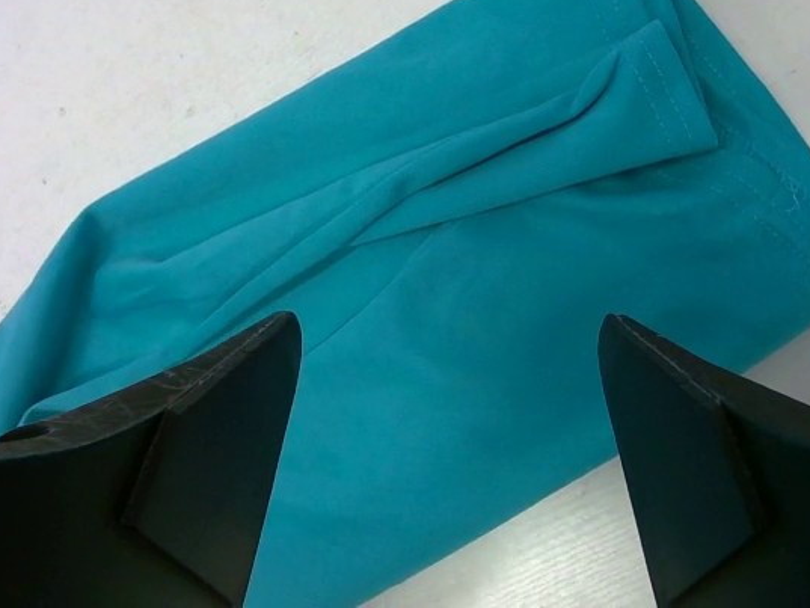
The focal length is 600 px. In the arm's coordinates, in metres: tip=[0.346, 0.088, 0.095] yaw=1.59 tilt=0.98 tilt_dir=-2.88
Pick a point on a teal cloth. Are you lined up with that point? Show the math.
Teal cloth: pixel (558, 156)
Going straight down, the gripper lands at: (515, 307)
Gap right in the picture ≈ 0.019 m
Gap up in the picture ≈ 0.057 m
Picture right, in the arm's axes = (cos(yaw), sin(yaw)) = (cos(1.59), sin(1.59)) = (-0.019, 1.000)
Picture up, in the arm's axes = (-sin(yaw), cos(yaw)) = (-1.000, -0.019)
Move = gap right × picture right + gap up × picture up = 0.019 × (-0.019, 1.000) + 0.057 × (-1.000, -0.019) = (-0.057, 0.018) m
Goal = tip + move = (0.346, 0.088) + (-0.057, 0.018) = (0.289, 0.106) m
Length of the move = √((-0.057)² + 0.018²) = 0.060 m
Lined up (within 0.02 m)? 0.060 ≥ 0.02, so no
